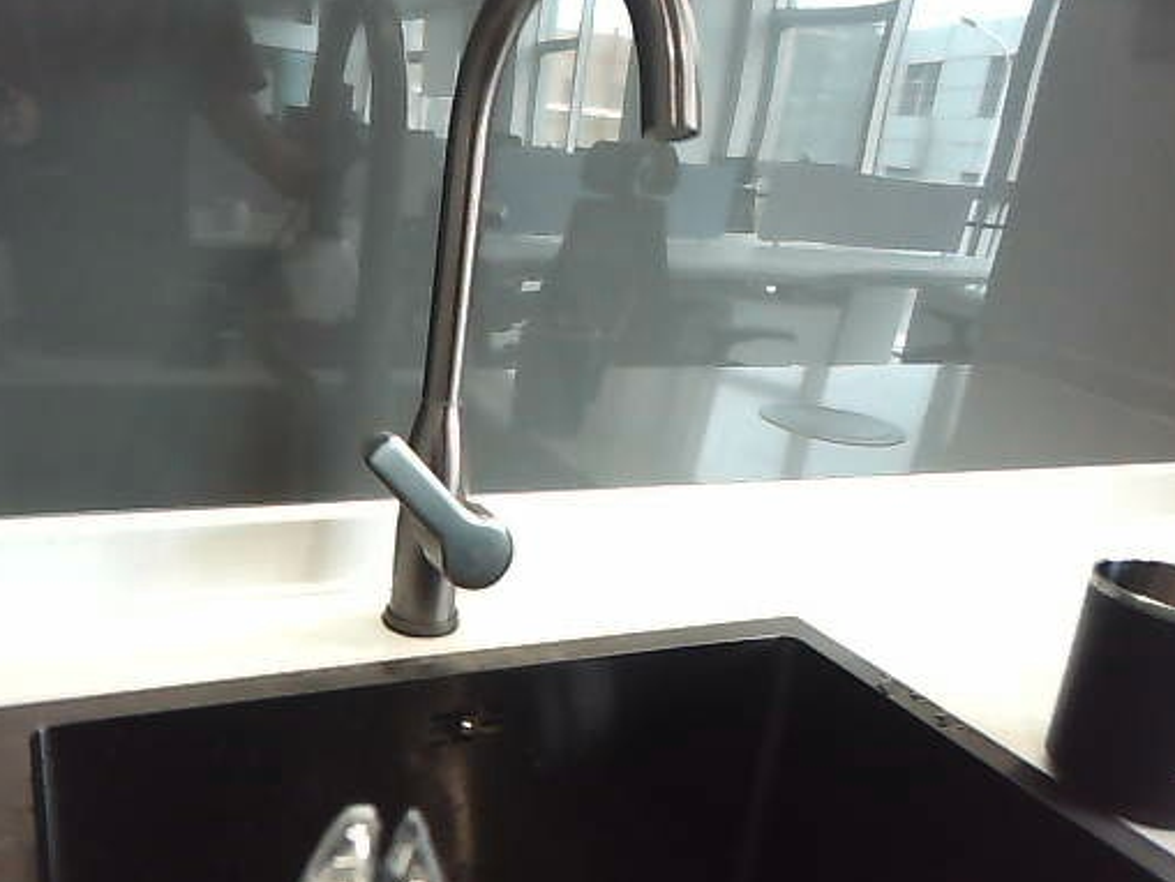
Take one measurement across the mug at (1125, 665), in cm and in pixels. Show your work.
Real size ≈ 13.0 cm
Edges: (1125, 559), (1125, 816)
Size in the image = 816 - 559 = 257 px
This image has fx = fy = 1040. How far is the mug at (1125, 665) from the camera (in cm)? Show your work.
Distance = focal length × real size / size in the image = 1040 × 13.0 / 257 = 52.6 cm
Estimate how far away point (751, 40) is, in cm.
73.3
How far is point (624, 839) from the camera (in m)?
0.638
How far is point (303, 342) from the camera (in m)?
0.650
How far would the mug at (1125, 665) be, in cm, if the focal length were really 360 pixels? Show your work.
Distance = focal length × real size / size in the image = 360 × 13.0 / 257 = 18.2 cm
